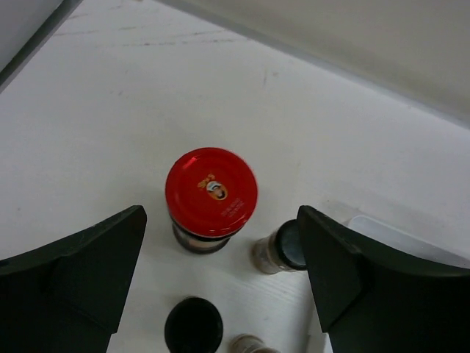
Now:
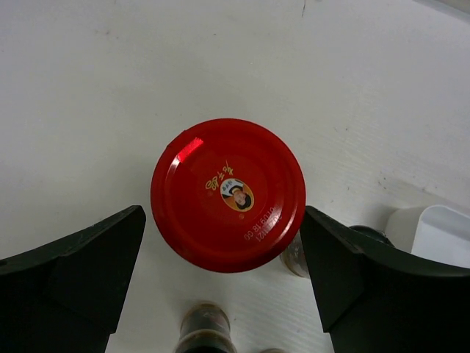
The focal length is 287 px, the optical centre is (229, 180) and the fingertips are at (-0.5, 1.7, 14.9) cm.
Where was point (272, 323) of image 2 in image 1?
[245, 313]
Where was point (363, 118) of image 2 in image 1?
[311, 157]
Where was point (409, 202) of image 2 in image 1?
[346, 217]
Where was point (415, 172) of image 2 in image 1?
[350, 196]
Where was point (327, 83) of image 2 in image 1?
[283, 132]
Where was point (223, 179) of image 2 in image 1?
[209, 181]
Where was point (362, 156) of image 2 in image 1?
[310, 184]
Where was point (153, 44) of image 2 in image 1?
[155, 102]
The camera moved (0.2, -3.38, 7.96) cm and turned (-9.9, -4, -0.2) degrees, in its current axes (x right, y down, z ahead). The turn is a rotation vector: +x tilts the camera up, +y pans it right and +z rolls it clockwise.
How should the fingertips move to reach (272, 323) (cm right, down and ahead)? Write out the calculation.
In image 1: (245, 313)
Lens distortion: small
Without the rotation = (245, 313) rotated by (9.9, 4, 0.2) degrees = (263, 257)
Shift in y = 257 − 323 = -66 px
Pixels from centre = 257 − 180 = 77 px
Depth = (focal length × move down − pixels from centre × move ahead) ÷ shift = (287 × (-3.38) − 77 × 7.96) ÷ (-66) = (-970.06 − 612.92) ÷ (-66) = -1582.98 ÷ (-66) = 24.0 cm
Right of the camera = (x − centre x) × depth ÷ focal length = (272 − 229) × 24.0 ÷ 287 = 3.6 cm
Down from the camera = (y − centre y) × depth ÷ focal length = (323 − 180) × 24.0 ÷ 287 = 12.0 cm
From the fingertips = (right, down, depth) − fingertips = (3.6, 12.0, 24.0) − (-0.5, 1.7, 14.9) = (4.1, 10.3, 9.1) cm
Would the fingertips close on that exact spot? no
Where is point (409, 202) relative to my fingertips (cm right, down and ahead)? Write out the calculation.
In image 1: (346, 217)
Lens distortion: small
Without the rotation = (346, 217) rotated by (9.9, 4, 0.2) degrees = (369, 168)
Shift in x = 369 − 409 = -40 px
Pixels from centre = 369 − 229 = 140 px
Depth = (focal length × move right − pixels from centre × move ahead) ÷ shift = (287 × 0.2 − 140 × 7.96) ÷ (-40) = (57.4 − 1114.4) ÷ (-40) = -1057 ÷ (-40) = 26.4 cm
Right of the camera ≈ 16.7 cm
Down from the camera ≈ 2.0 cm
From the fingertips = (right, down, depth) − fingertips = (16.7, 2.0, 26.4) − (-0.5, 1.7, 14.9) = (17.2, 0.3, 11.5) cm
Would the fingertips close on that exact spot? no
